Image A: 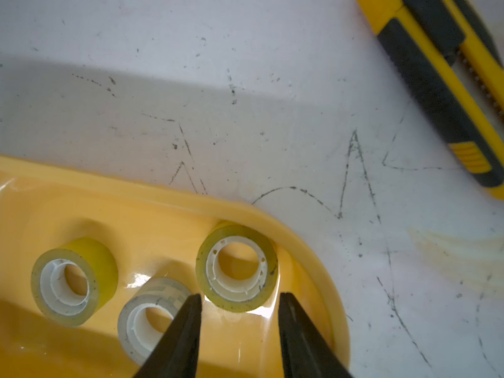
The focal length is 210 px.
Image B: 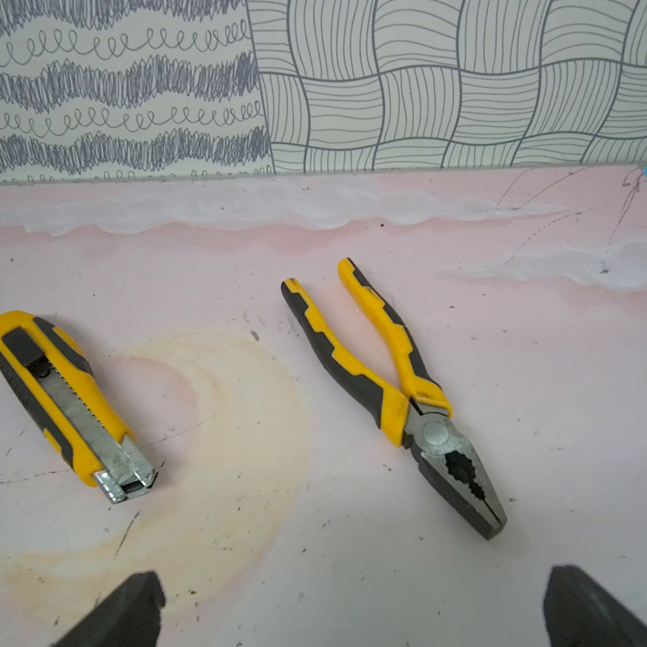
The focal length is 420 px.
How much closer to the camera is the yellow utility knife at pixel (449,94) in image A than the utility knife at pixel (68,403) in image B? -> 10.6 cm
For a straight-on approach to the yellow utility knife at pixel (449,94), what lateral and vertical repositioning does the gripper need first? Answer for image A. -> 10.3 cm to the right; 7.9 cm up
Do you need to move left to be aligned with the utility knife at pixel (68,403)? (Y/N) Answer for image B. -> Y
